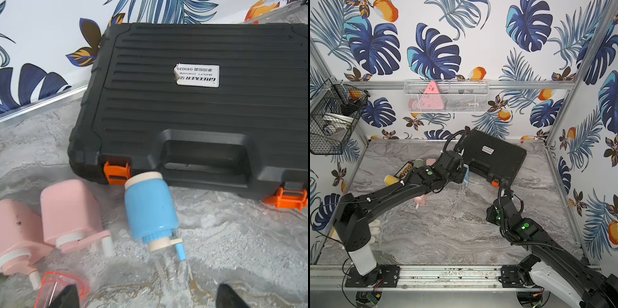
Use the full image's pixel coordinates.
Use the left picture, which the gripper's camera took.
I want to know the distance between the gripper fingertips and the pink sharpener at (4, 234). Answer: roughly 215mm
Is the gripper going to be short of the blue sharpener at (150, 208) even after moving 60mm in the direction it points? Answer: yes
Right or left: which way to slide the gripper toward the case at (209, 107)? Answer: right
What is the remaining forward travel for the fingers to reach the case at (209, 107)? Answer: roughly 230mm
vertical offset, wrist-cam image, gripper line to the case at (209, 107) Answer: up: 39mm
